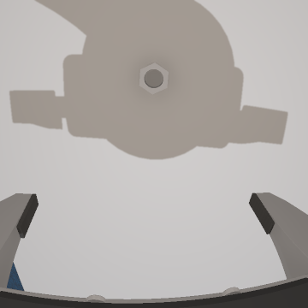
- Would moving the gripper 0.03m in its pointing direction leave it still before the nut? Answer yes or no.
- yes
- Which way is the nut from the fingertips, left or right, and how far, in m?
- right by 0.004m
